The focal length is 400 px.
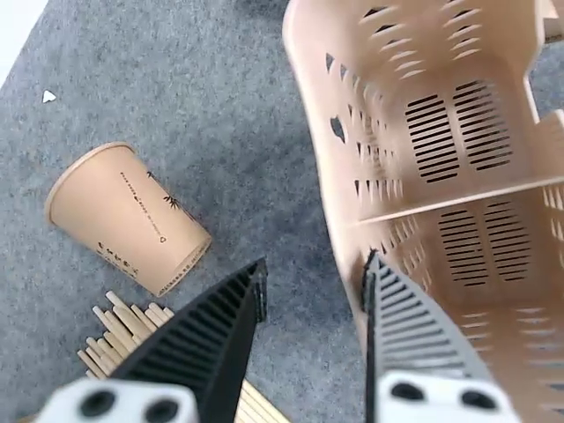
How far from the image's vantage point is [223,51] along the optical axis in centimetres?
28.7

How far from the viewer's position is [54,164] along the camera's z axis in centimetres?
32.4

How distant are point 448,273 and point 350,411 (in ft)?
0.38

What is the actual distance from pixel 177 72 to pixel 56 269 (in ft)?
0.61

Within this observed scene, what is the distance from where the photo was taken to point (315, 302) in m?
0.27

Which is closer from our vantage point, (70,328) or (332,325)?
(332,325)

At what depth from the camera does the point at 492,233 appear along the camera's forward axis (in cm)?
22.6

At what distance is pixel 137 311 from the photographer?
0.30 metres

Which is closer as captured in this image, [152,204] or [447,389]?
[447,389]

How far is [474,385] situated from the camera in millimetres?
75

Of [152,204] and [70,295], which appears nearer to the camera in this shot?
[152,204]

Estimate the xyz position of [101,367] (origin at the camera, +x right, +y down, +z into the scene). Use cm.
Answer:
(-14.1, 12.2, 31.3)

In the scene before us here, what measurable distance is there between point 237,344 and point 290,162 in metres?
0.19

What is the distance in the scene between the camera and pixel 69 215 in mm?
238

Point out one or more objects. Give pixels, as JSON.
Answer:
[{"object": "basket", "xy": [441, 176]}]

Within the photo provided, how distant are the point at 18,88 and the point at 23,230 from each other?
118mm

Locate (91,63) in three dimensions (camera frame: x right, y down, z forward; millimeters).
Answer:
(-150, -115, 313)

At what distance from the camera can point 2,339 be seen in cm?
34.1
